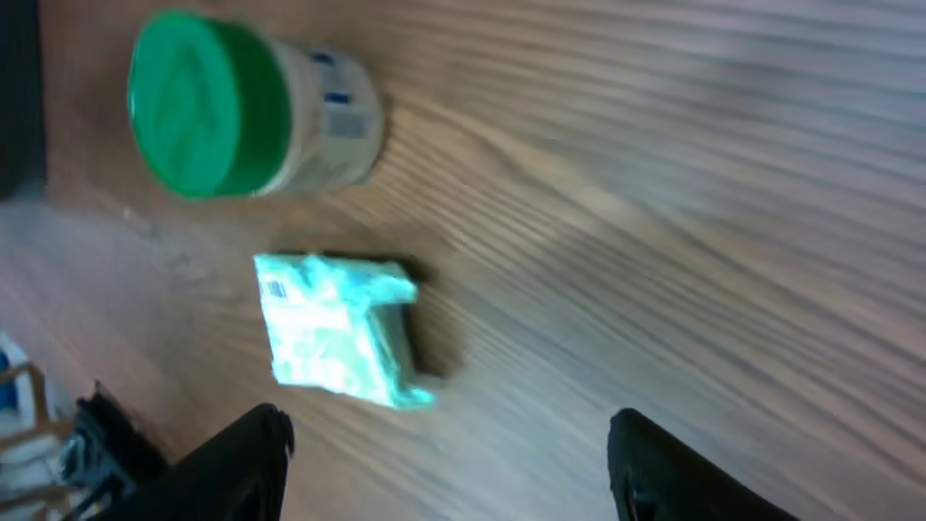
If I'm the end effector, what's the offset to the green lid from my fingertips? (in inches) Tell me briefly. Go 3.4 inches to the left, 2.3 inches up and 3.8 inches forward.
